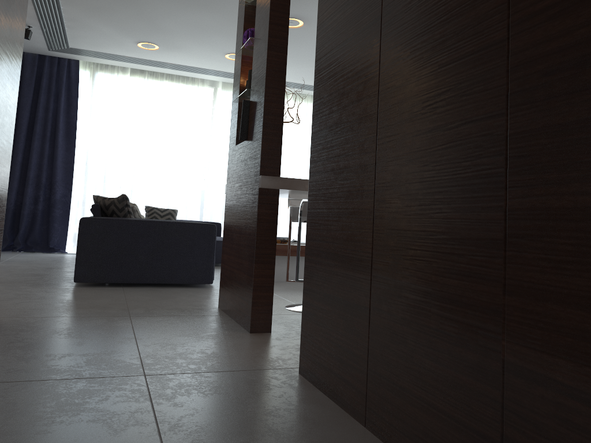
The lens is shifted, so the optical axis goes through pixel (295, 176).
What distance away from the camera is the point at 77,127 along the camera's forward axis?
270 inches

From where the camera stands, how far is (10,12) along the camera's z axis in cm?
214

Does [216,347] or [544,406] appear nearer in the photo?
[544,406]

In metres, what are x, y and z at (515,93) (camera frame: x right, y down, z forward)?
(0.41, -0.16, 0.95)

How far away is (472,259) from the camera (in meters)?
1.03

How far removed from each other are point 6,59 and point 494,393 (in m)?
2.16

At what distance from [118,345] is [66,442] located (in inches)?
36.4

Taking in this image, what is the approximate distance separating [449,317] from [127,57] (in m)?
6.27

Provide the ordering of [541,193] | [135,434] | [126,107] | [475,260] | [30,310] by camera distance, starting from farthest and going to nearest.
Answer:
[126,107]
[30,310]
[135,434]
[475,260]
[541,193]

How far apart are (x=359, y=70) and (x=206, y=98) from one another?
616 centimetres

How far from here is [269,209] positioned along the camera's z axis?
252cm

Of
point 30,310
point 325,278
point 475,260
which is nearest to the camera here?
point 475,260

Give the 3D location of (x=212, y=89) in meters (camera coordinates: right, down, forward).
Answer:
(-1.24, -1.29, 7.62)

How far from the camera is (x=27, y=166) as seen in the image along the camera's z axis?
655 cm

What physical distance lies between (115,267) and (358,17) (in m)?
2.87

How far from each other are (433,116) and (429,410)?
0.66 m

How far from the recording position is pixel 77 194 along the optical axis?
681 centimetres

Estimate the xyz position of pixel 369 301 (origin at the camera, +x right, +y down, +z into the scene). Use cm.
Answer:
(20, 34, 140)

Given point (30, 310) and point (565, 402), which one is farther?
point (30, 310)

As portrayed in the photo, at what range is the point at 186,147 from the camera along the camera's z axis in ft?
24.1

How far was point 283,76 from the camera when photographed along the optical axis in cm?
260

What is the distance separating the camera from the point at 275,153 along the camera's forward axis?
2549 mm

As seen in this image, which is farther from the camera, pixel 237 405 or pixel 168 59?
pixel 168 59
